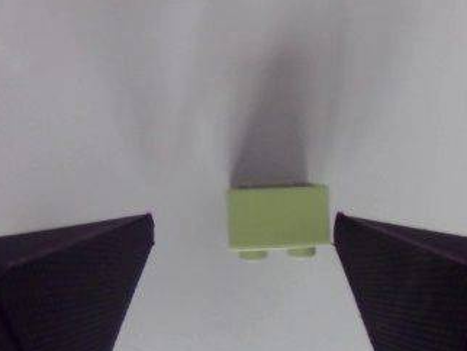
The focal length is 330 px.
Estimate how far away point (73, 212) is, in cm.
12.5
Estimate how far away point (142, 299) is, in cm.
12.3
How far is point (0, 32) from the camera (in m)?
0.132
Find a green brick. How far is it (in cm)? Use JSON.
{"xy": [279, 216], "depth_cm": 9.8}
